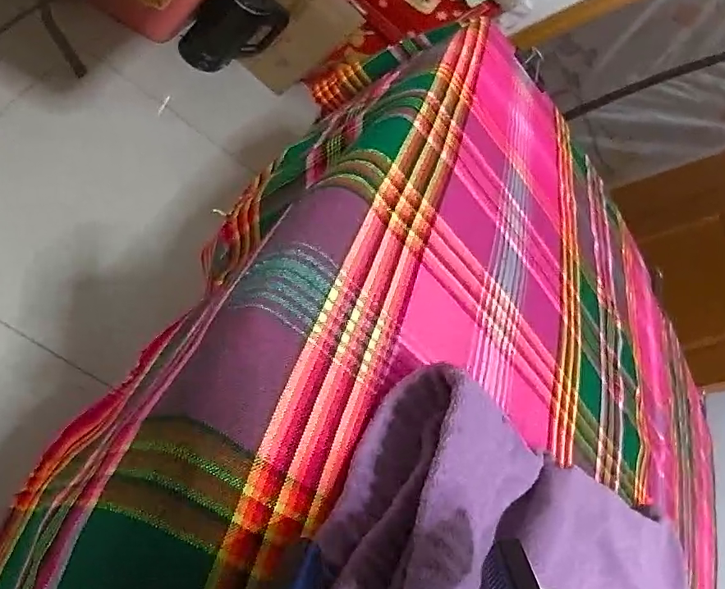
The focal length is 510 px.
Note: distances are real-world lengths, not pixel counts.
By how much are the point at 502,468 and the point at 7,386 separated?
2.443ft

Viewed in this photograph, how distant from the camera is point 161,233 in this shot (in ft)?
2.988

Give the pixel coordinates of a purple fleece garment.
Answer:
[596,563]

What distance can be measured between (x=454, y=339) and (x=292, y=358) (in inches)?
3.20

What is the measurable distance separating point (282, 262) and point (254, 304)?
1.9 cm

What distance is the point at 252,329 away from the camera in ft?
0.443

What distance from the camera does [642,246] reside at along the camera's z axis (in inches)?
60.94

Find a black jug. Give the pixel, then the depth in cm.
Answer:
(234, 25), 103.6 cm

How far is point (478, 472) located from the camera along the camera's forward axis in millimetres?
142

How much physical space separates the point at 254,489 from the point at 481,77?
326 millimetres

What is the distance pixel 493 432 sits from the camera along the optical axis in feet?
0.503

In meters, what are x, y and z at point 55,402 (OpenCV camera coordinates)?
(-0.475, 0.134, 0.663)

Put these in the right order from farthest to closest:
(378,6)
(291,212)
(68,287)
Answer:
(378,6) > (68,287) > (291,212)

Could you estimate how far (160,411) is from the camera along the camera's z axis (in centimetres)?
11.8

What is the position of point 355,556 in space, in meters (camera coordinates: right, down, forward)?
(-0.003, 0.065, 0.114)

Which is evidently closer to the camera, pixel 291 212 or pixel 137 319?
pixel 291 212

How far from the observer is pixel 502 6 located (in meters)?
1.068

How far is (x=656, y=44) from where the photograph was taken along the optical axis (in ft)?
4.560

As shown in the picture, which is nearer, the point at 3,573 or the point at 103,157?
the point at 3,573
